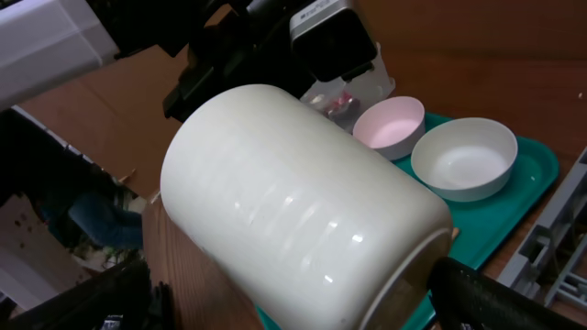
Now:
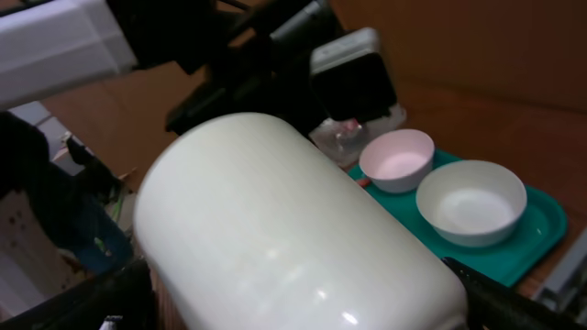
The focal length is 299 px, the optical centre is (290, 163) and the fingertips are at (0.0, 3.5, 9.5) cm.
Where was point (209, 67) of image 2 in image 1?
[191, 50]
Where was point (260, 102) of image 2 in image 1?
[249, 75]
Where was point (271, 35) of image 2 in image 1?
[247, 7]
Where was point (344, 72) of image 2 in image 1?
[322, 30]
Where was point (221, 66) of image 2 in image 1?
[203, 47]
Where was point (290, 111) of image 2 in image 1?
[279, 80]
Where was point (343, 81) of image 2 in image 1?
[322, 39]
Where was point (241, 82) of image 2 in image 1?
[227, 59]
